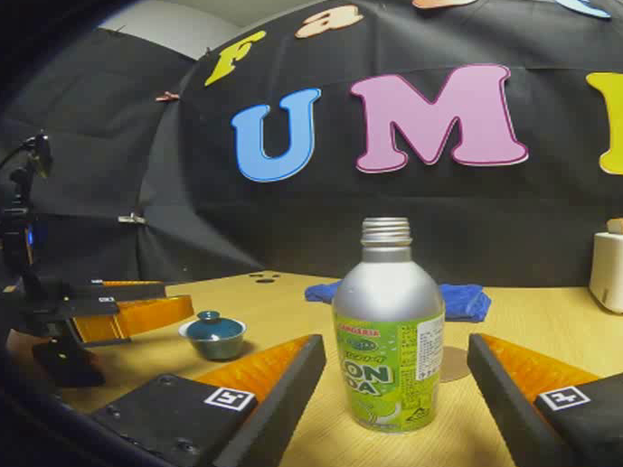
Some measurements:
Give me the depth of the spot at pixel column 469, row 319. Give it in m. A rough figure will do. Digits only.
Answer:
0.37
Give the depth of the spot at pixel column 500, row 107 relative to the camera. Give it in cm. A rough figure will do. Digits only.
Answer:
41
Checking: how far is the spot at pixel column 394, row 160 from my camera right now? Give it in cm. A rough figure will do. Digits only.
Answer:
55
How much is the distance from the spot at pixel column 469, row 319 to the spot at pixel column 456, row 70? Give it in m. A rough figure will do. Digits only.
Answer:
0.53
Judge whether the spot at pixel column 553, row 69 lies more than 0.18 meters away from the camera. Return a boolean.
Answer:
true
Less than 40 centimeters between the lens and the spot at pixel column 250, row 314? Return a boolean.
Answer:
false
